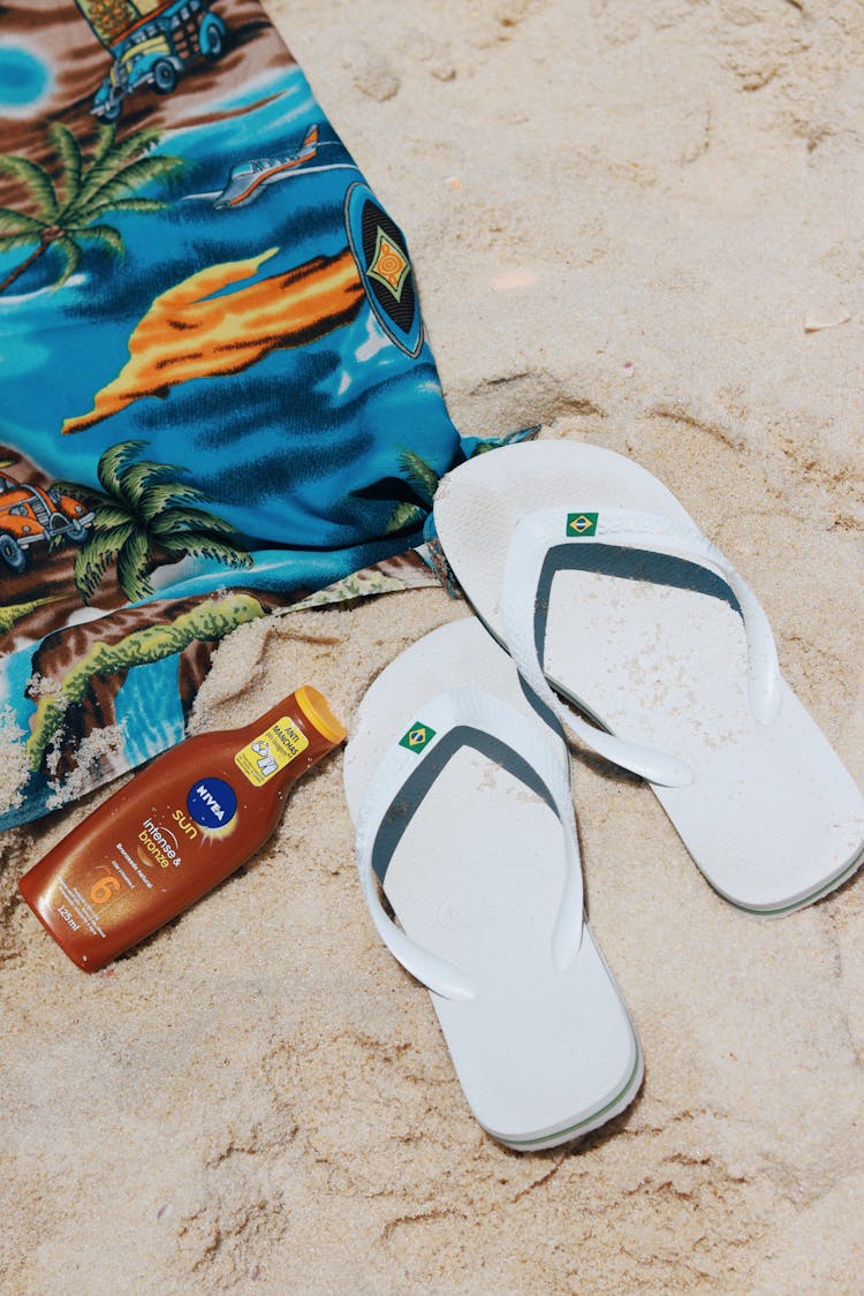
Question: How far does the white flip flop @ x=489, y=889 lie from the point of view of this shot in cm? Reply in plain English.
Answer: It's about 62.0 cm away.

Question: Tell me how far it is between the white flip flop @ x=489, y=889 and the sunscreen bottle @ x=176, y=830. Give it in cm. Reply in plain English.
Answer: About 15.2 cm, straight-line.

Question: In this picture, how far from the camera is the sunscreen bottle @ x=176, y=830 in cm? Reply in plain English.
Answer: Approximately 61.8 cm.

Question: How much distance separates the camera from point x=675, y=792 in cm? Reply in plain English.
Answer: Maybe 61.6 cm.

